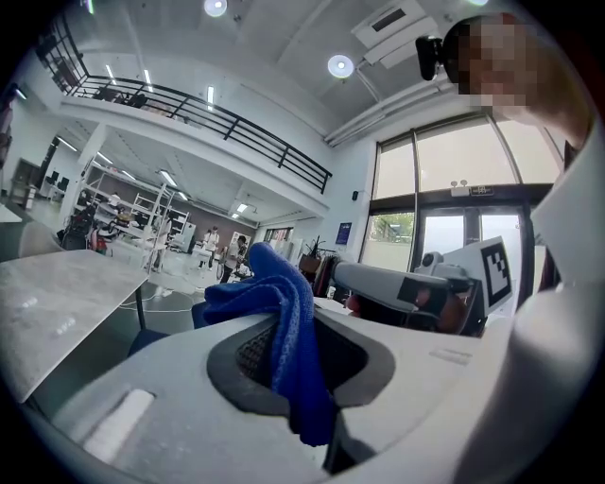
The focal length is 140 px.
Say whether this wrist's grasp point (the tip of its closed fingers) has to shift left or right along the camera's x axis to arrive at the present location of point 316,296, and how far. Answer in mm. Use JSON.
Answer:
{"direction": "right", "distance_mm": 253}

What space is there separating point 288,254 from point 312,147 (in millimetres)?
2979

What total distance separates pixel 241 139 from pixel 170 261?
469.5 cm

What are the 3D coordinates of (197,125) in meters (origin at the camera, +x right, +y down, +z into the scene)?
(-2.160, -2.386, 2.108)

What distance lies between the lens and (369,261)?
2.507m

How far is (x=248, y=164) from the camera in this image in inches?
96.22

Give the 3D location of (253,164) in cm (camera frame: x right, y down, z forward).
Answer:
(-87.5, -141.1, 242.9)

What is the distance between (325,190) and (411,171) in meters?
2.129

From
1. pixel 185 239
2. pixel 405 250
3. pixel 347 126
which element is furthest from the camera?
pixel 185 239

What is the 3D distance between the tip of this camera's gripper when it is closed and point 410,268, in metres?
2.336

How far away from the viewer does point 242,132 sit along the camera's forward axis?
99.86 inches

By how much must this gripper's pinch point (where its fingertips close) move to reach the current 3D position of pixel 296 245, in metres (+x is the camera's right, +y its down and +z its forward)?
(-0.109, 0.095, 3.317)

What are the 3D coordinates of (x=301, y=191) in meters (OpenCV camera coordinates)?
(0.012, -1.039, 3.010)

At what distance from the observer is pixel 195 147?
1.927 meters

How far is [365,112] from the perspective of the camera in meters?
2.589

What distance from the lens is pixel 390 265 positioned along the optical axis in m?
2.161

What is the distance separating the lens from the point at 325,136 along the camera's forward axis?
3749 mm

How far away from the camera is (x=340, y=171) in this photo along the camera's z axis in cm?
345.0

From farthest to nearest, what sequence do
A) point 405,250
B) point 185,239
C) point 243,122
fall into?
1. point 185,239
2. point 243,122
3. point 405,250

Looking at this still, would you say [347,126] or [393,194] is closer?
[393,194]

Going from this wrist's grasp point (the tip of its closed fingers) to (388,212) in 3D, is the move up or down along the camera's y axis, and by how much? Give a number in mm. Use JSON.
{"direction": "up", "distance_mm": 565}

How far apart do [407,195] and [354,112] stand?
2.926m

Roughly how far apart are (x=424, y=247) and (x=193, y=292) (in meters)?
4.477

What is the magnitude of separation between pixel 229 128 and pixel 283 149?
128.7 cm

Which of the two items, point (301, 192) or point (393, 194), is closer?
point (393, 194)

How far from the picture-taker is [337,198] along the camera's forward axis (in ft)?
10.659
